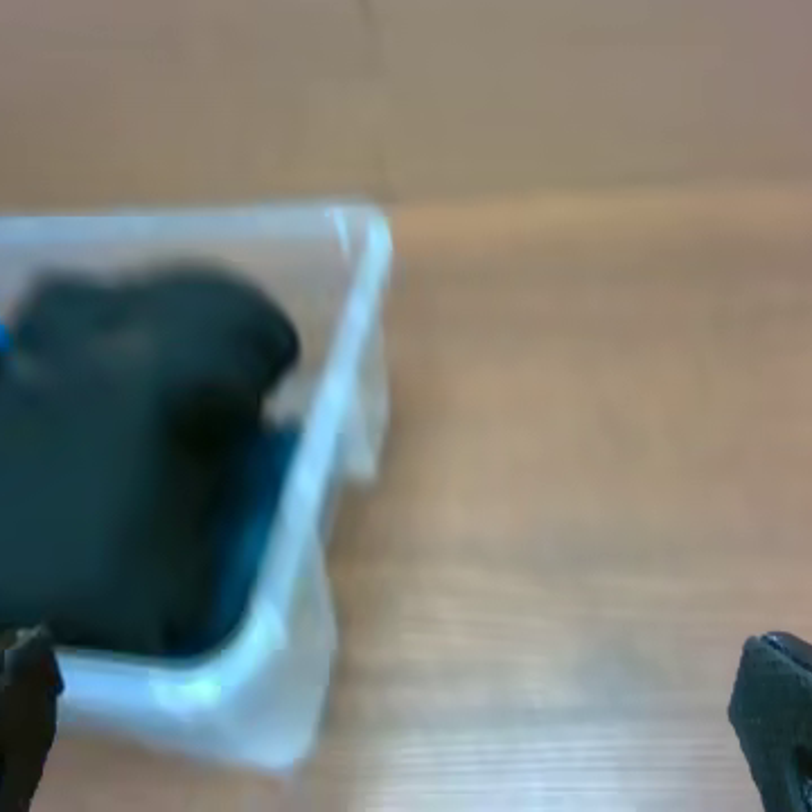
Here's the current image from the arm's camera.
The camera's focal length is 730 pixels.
fingertips—the black garment at pixel x=37, y=517 distance?
Options: 224 mm | 390 mm | 128 mm
224 mm
move needed by the fingertips to reach the container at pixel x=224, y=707, gripper frame
Options: left: 56 mm, down: 117 mm, forward: 102 mm | right: 56 mm, up: 117 mm, forward: 102 mm | right: 56 mm, down: 117 mm, forward: 102 mm | left: 56 mm, up: 117 mm, forward: 102 mm
left: 56 mm, down: 117 mm, forward: 102 mm
